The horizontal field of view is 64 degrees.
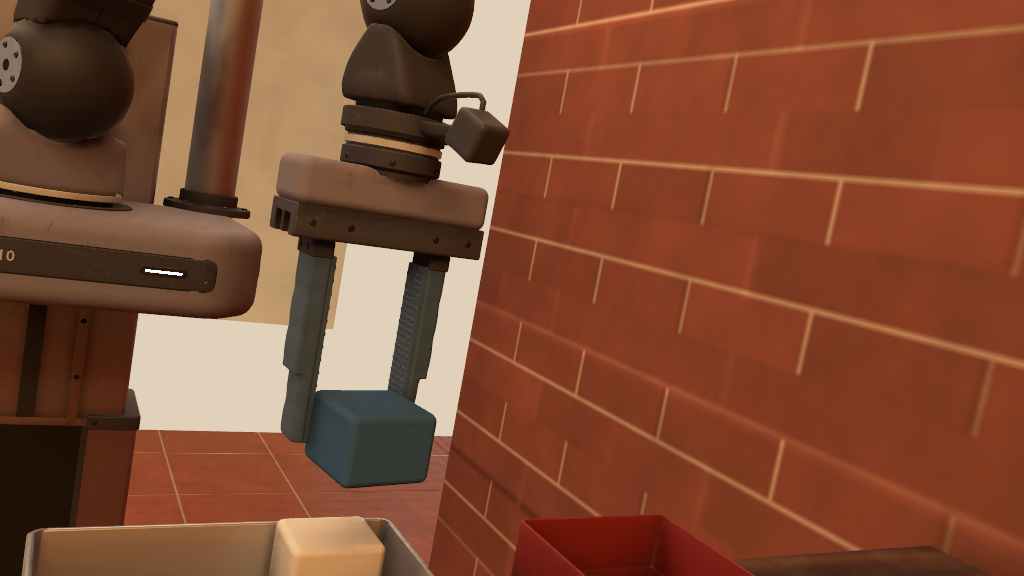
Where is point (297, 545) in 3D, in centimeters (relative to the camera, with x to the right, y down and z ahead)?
(-13.0, 15.6, 49.9)

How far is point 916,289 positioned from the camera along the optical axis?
0.98m

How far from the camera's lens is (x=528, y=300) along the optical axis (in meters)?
1.76

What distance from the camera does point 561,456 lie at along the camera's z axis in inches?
62.59

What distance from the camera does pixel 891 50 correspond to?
1045 millimetres

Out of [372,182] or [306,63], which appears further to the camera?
[306,63]

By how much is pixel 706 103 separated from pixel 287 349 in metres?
1.00

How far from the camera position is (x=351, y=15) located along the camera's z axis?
205.11 inches

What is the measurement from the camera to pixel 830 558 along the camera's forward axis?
0.80 m

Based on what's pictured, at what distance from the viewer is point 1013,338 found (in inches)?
34.48

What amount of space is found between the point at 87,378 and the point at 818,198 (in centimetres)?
92.5

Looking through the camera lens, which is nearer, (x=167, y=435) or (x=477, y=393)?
(x=477, y=393)

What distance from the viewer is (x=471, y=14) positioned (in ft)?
1.69

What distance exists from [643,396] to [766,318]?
295 mm

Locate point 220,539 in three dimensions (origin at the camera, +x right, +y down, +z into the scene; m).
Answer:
(-0.184, 0.159, 0.520)

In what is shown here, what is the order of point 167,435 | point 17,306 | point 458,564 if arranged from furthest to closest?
point 167,435, point 458,564, point 17,306

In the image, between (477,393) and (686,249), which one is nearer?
(686,249)

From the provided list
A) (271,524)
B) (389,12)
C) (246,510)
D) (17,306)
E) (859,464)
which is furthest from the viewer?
(246,510)

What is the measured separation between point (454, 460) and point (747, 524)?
94.6cm

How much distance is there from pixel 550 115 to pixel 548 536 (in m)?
1.27

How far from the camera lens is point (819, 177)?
44.19 inches

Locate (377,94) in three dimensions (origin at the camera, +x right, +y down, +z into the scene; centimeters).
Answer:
(-8.1, -11.6, 49.5)

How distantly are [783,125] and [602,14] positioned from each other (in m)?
0.58
